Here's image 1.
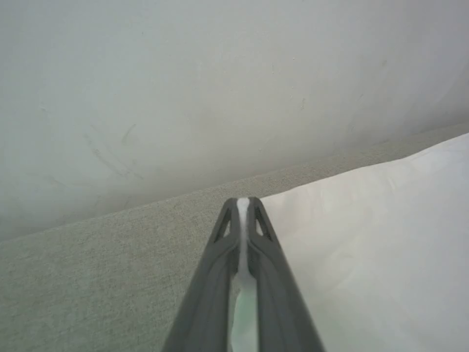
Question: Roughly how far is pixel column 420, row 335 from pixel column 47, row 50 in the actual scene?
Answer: Roughly 340 millimeters

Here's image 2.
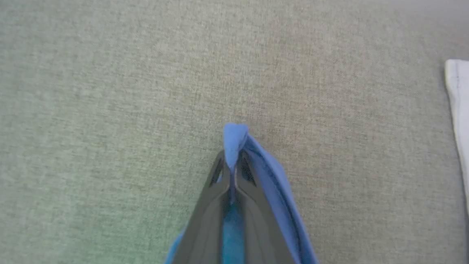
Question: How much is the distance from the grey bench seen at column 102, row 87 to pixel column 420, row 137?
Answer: Roughly 214 millimeters

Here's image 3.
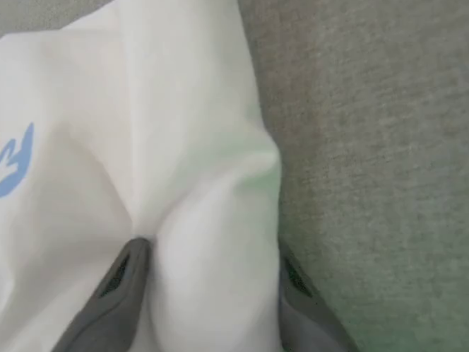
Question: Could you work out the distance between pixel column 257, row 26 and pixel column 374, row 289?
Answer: Roughly 87 millimeters

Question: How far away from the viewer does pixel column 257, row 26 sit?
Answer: Roughly 118 millimeters

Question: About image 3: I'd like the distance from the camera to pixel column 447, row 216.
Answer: Roughly 77 millimeters

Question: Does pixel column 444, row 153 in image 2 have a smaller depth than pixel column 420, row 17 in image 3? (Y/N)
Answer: N

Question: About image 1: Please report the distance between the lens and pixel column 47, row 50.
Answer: Roughly 201 millimeters

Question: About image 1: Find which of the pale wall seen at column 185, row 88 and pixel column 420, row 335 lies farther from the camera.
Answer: The pale wall seen at column 185, row 88

